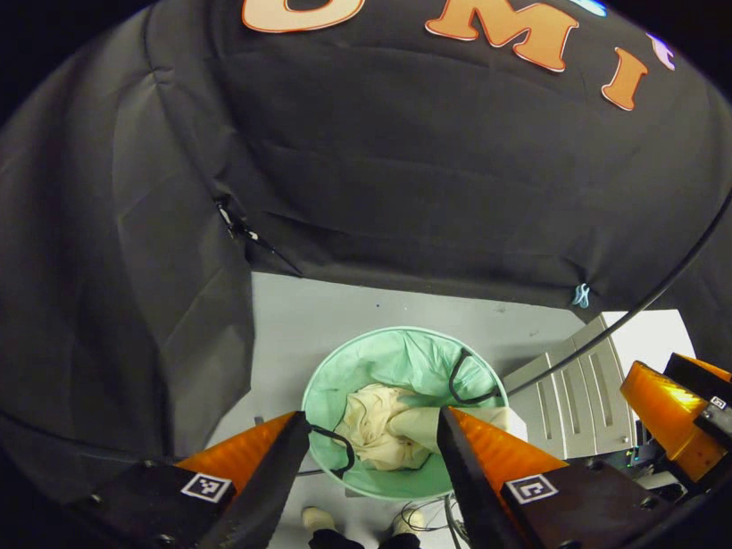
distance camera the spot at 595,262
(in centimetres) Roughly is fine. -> It's 83 cm away.
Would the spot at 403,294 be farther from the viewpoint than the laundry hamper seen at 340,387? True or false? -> True.
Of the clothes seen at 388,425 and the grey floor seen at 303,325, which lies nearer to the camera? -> Going with the clothes.
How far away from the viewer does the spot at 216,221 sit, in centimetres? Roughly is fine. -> Roughly 79 cm from the viewpoint.
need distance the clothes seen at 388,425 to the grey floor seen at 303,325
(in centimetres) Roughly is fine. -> I get 52 cm.
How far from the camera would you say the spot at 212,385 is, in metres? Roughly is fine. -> Looks like 0.76 m.
